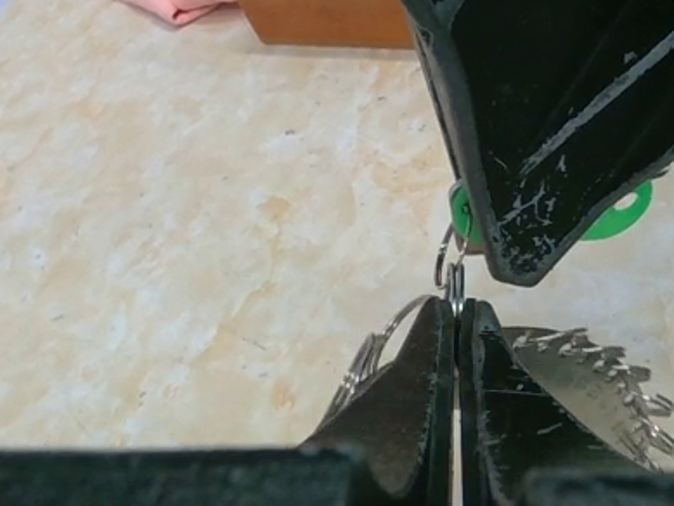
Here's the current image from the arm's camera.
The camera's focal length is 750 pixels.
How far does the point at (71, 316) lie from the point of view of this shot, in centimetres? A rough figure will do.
42 cm.
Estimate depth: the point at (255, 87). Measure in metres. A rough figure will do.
0.48 m.
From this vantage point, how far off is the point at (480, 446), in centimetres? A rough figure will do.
8 cm.
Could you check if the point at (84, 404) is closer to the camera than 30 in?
Yep.
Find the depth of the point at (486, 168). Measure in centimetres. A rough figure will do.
14 cm.
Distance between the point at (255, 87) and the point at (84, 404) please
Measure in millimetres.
216 mm.
